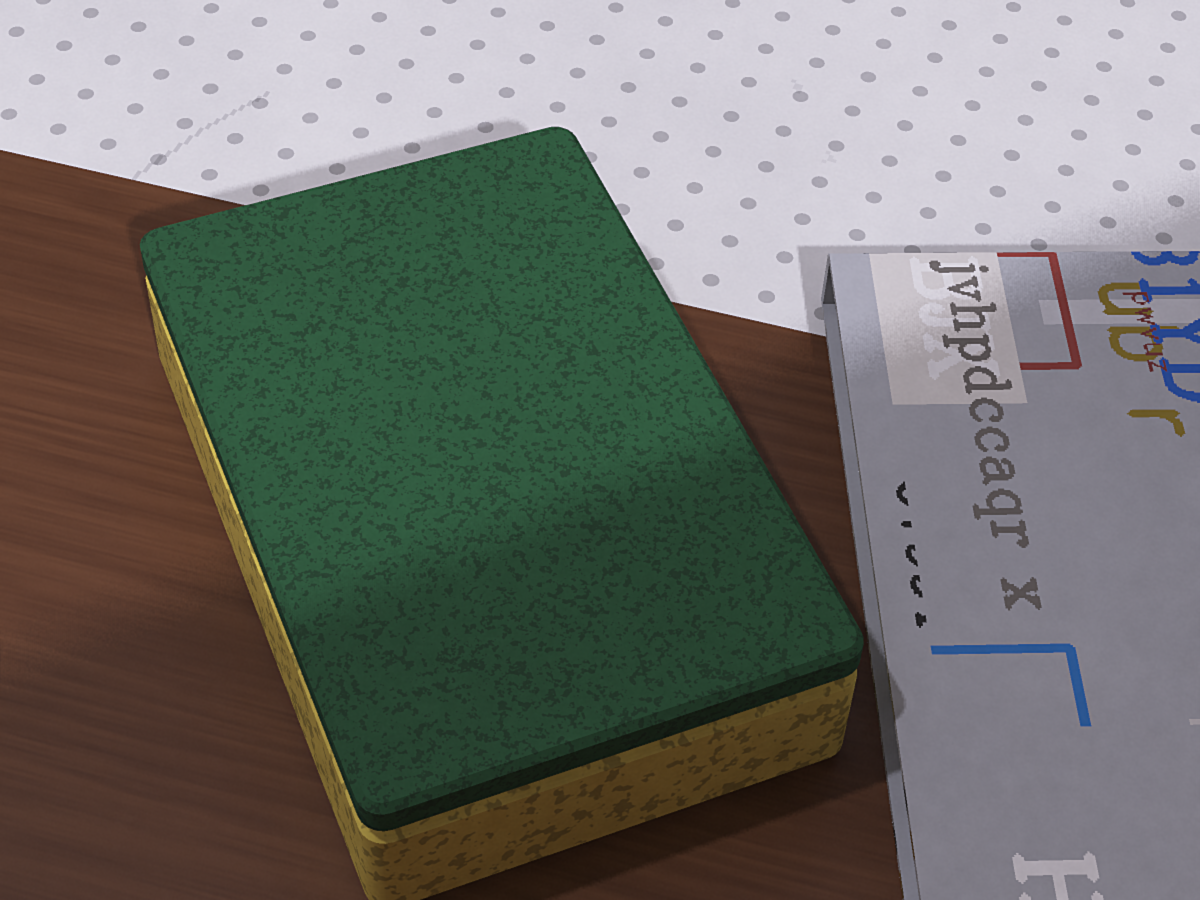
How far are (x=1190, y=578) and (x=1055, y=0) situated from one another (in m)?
0.14

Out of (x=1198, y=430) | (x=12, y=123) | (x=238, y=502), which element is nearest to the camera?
(x=238, y=502)

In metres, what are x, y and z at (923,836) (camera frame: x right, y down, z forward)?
(0.041, 0.049, 0.291)

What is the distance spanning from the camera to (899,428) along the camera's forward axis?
33.3 centimetres

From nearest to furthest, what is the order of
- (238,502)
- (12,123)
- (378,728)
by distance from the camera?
(378,728), (238,502), (12,123)

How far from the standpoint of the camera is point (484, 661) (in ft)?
0.94

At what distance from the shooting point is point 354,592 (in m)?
0.29

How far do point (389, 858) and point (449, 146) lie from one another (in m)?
0.14

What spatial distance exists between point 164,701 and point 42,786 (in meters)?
0.02

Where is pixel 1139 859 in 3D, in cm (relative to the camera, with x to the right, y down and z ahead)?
(6.8, 5.2, 29.0)

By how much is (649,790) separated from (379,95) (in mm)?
148

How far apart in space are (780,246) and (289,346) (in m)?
0.09

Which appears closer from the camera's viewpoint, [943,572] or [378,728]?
[378,728]

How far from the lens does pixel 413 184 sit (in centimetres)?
34.0

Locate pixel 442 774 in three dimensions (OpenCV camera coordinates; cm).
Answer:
(-1.9, 3.9, 27.7)

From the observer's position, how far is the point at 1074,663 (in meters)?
0.31

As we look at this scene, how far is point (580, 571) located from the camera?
0.973ft

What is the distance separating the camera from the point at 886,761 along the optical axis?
310 mm

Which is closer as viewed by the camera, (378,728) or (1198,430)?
(378,728)

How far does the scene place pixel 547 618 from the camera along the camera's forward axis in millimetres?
292

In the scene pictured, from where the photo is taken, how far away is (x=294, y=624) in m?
0.29

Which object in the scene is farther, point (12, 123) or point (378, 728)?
point (12, 123)
